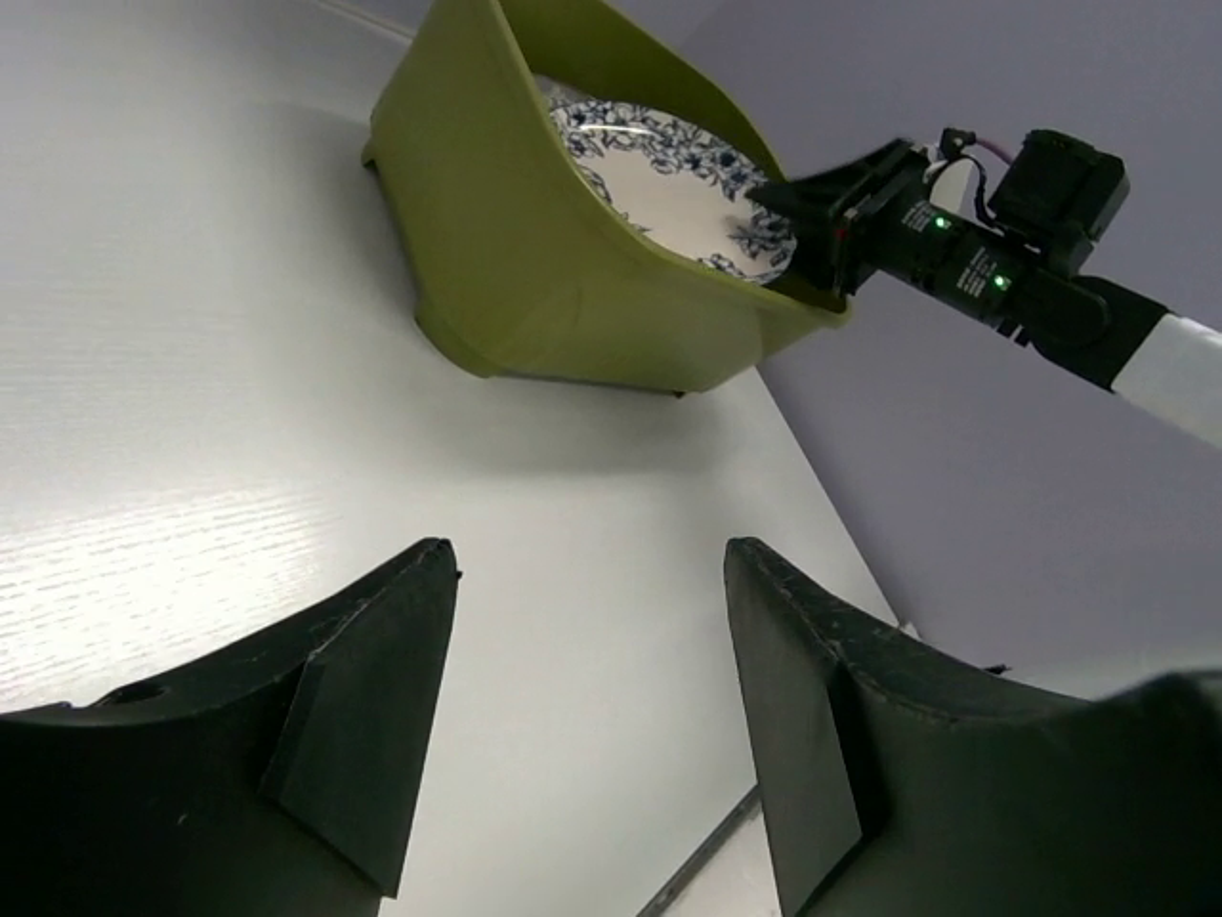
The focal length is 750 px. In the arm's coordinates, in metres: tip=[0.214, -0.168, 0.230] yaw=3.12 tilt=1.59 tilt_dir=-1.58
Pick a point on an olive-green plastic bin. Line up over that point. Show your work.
Olive-green plastic bin: pixel (541, 285)
Going straight down, the gripper lands at: (187, 802)
Error right in the picture: about 0.074 m
Error up in the picture: about 0.295 m
Picture right, in the arm's axes = (cos(yaw), sin(yaw)) = (cos(3.12), sin(3.12)) = (-1.000, 0.022)
Picture up, in the arm's axes = (-sin(yaw), cos(yaw)) = (-0.022, -1.000)
Move = error right * picture right + error up * picture up = 0.074 * (-1.000, 0.022) + 0.295 * (-0.022, -1.000) = (-0.080, -0.293) m
Target = tip + move = (0.214, -0.168) + (-0.080, -0.293) = (0.134, -0.461) m
Length of the move = sqrt((-0.080)^2 + (-0.293)^2) = 0.304 m
Lined up before moving (within 0.02 m)? 0.304 >= 0.02, so no
